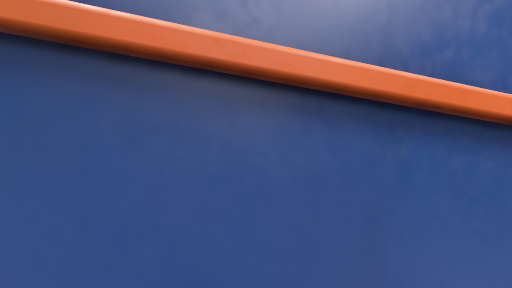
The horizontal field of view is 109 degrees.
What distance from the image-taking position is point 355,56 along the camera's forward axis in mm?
264

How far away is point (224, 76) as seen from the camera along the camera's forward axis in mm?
247

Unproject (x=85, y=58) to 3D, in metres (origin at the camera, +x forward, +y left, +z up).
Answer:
(0.225, 0.209, 0.105)

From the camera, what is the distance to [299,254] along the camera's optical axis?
0.303 metres

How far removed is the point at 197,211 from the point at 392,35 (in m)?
0.383

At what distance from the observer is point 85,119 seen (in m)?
0.235

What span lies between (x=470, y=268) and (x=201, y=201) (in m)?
0.524

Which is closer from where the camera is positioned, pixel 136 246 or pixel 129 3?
pixel 129 3

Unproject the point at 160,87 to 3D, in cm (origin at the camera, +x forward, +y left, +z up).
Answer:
(24.0, 12.5, 7.4)

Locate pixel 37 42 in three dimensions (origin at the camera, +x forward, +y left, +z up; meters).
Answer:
(0.217, 0.258, 0.120)

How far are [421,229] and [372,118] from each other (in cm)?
22.7

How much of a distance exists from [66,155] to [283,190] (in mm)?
298

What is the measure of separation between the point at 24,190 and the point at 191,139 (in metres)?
0.223

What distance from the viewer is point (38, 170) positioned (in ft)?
0.779

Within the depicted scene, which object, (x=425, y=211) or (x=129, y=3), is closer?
(x=129, y=3)

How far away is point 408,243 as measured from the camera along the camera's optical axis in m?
0.327

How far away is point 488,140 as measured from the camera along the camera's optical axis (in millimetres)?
314

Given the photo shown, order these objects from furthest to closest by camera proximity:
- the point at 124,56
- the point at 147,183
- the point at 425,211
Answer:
the point at 425,211 → the point at 147,183 → the point at 124,56

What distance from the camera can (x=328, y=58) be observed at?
9.11 inches

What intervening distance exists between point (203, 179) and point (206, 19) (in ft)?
0.698

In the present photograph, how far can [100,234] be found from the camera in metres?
0.260

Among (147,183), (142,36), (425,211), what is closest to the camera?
(142,36)

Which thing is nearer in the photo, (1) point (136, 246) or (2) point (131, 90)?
(2) point (131, 90)
